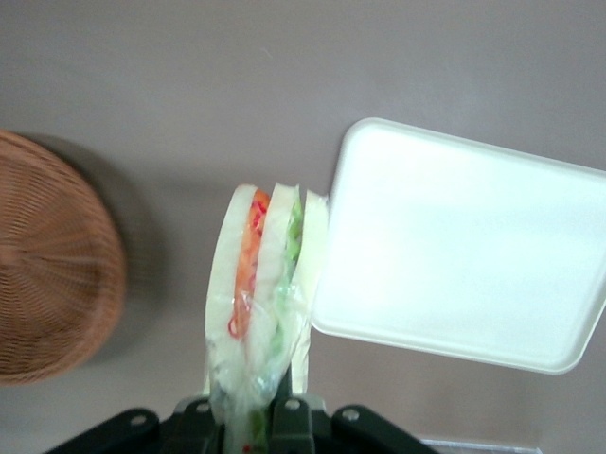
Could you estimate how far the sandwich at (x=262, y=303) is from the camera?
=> 14.6 cm
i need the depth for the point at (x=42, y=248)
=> 42.1 cm
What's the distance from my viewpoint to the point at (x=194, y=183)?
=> 42.3 cm
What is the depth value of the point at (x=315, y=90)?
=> 40.2 cm
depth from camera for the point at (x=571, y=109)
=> 41.2 cm
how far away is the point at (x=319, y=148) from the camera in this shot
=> 41.8 cm
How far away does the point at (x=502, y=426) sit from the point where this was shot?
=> 51.6 cm
